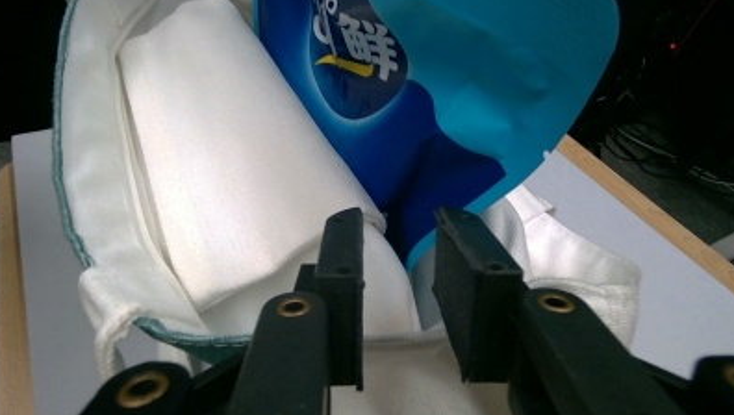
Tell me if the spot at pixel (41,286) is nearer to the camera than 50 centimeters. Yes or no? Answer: Yes
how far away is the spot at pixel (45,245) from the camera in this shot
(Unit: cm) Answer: 30 centimeters or so.
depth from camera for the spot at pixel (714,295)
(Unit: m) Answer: Close to 0.35 meters.
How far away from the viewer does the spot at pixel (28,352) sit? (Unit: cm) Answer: Maybe 26 centimeters.
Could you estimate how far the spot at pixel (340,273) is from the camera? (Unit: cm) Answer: 7 centimeters.
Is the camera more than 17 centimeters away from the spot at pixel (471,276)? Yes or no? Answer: No
